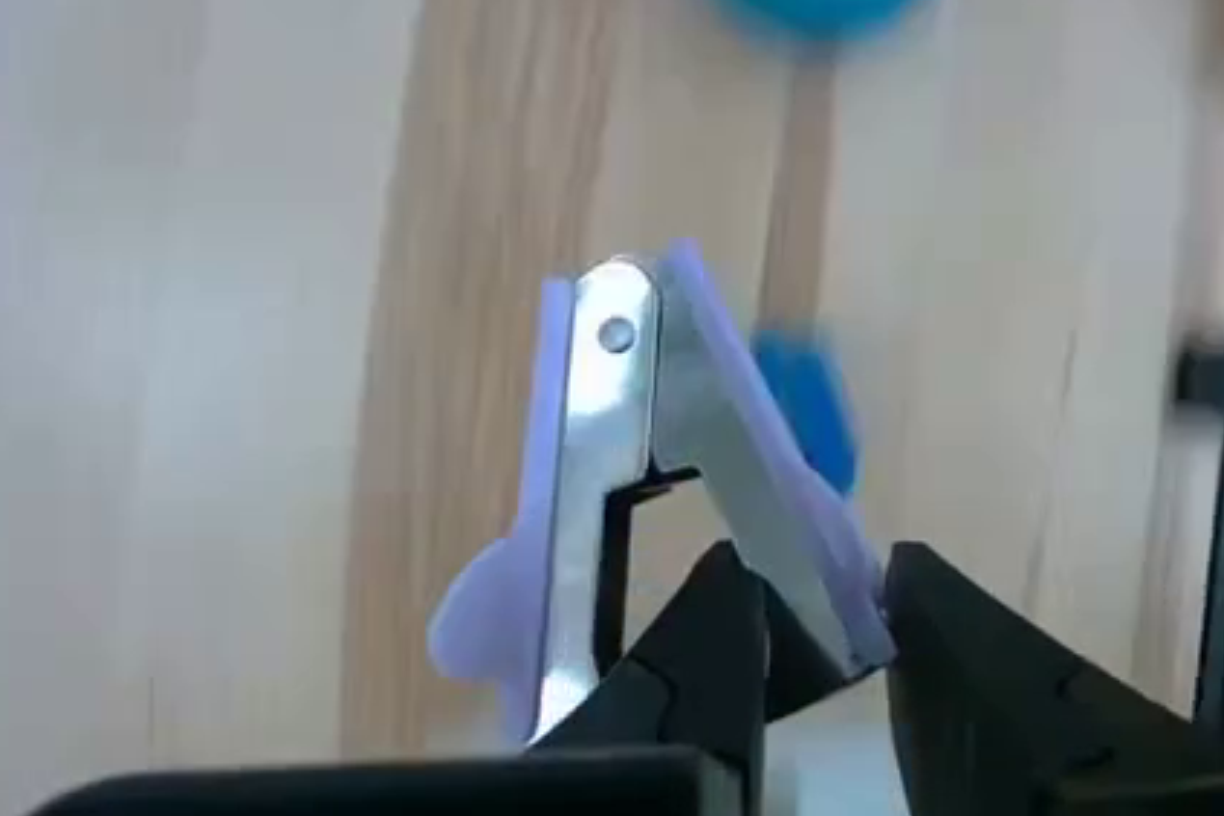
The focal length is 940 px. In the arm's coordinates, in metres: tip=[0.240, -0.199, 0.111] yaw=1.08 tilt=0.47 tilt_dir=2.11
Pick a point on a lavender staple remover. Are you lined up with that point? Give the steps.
Lavender staple remover: pixel (640, 464)
Where the gripper would land: (672, 522)
Gap right in the picture ~ -0.023 m
Gap up in the picture ~ 0.014 m
Picture right, in the arm's axes = (cos(yaw), sin(yaw)) = (cos(1.08), sin(1.08)) = (0.471, 0.882)
Picture up, in the arm's axes = (-sin(yaw), cos(yaw)) = (-0.882, 0.471)
Move = gap right * picture right + gap up * picture up = -0.023 * (0.471, 0.882) + 0.014 * (-0.882, 0.471) = (-0.023, -0.014) m
Target = tip + move = (0.240, -0.199) + (-0.023, -0.014) = (0.217, -0.213) m
Distance to move = sqrt((-0.023)**2 + (-0.014)**2) = 0.027 m
Lined up (within 0.02 m)? 0.027 >= 0.02, so no
